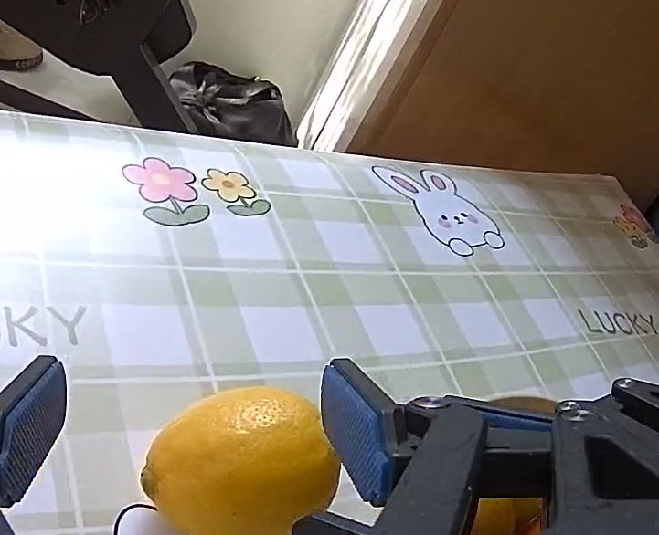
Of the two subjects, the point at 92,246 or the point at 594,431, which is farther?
the point at 92,246

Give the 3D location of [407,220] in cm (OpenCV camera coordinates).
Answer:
(4.8, -2.8, 42.0)

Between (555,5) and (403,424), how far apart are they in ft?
1.78

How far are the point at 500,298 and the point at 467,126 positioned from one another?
27.9cm

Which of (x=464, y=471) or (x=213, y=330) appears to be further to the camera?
(x=213, y=330)

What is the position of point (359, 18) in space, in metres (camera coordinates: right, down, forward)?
(0.058, -0.398, 1.059)

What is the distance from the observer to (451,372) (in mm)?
342

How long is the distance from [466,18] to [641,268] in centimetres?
26.0

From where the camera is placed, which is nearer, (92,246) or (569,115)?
(92,246)

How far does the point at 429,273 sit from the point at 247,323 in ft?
0.43

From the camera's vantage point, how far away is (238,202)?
1.185 feet

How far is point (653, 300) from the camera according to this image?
49.9cm

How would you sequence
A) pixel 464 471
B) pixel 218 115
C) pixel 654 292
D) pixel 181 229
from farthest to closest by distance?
pixel 218 115
pixel 654 292
pixel 181 229
pixel 464 471

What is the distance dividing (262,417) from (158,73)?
85.7cm

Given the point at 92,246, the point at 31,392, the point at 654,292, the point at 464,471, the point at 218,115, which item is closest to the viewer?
the point at 464,471

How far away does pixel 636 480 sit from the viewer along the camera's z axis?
0.09 metres

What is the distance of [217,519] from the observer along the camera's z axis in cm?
19.9

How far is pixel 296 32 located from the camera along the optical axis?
46.69 inches

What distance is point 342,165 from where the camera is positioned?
435 millimetres

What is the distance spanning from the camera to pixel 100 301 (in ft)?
0.90

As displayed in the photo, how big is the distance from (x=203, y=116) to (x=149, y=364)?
0.89 meters

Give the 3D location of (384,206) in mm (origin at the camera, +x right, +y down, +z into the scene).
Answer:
(34, -37, 420)

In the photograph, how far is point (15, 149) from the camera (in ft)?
1.02
